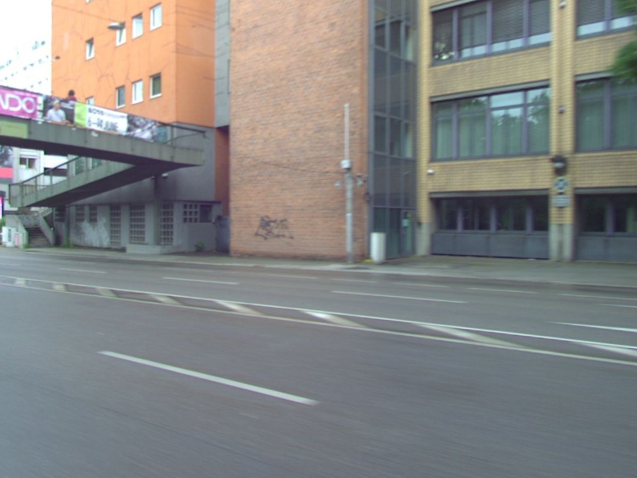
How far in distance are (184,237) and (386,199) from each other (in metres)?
12.9

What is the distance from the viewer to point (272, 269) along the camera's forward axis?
2226 cm

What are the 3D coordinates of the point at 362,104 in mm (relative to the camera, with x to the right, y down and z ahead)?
(1709, -5246, 23336)

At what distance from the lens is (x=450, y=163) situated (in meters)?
26.3

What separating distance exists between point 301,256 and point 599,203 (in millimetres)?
13708

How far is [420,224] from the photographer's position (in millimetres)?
27149

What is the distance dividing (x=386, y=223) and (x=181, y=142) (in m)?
13.4

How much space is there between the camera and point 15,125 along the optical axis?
19.4 m

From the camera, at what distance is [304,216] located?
2509cm

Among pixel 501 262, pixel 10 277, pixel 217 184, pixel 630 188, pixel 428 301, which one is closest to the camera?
pixel 428 301

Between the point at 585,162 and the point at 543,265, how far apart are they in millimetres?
4214

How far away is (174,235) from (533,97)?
1902cm

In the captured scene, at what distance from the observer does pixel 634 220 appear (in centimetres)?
2690

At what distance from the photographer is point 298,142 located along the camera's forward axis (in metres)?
25.1

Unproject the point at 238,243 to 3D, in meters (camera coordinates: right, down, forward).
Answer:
(-3.85, 0.19, 27.37)

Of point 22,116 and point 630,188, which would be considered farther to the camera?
point 630,188

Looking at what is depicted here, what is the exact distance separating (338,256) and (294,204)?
3.10m

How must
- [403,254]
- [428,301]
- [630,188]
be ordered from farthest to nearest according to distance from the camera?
[403,254] → [630,188] → [428,301]

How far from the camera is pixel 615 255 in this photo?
75.5ft

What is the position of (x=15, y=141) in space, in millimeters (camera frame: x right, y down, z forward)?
(-11143, -3476, 19891)

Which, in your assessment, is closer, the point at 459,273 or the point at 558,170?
the point at 459,273

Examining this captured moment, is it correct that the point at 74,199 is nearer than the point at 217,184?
No

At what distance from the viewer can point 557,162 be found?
75.8ft
